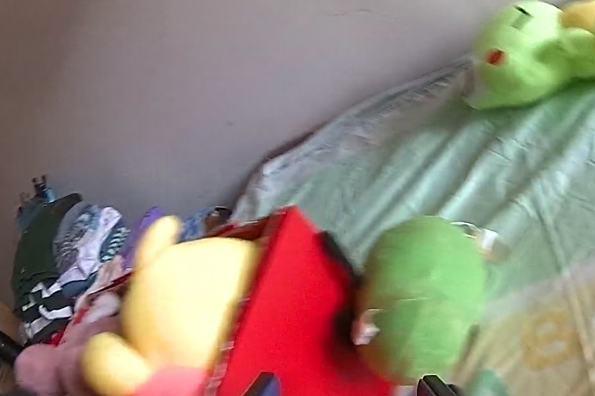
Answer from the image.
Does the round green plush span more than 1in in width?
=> yep
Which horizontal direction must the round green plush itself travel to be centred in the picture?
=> left
